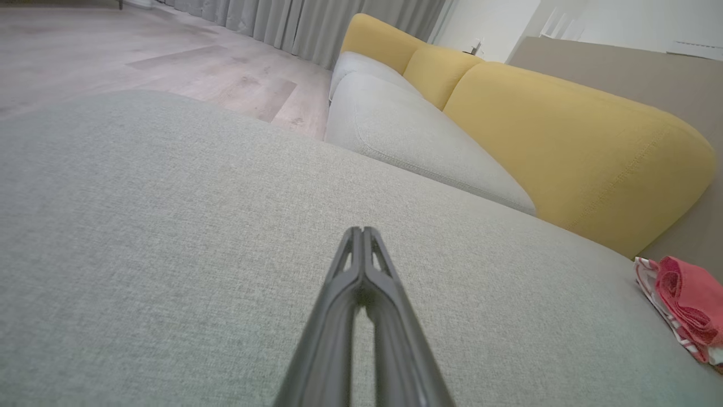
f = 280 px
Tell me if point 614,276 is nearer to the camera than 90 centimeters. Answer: Yes
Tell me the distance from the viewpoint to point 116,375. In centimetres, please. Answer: ~11.3 centimeters
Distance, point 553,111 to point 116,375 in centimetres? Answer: ~109.7 centimeters
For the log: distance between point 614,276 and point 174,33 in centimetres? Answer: ~279.4 centimeters
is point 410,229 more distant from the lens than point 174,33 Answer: No
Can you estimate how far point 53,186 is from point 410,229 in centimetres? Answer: ~27.7 centimeters
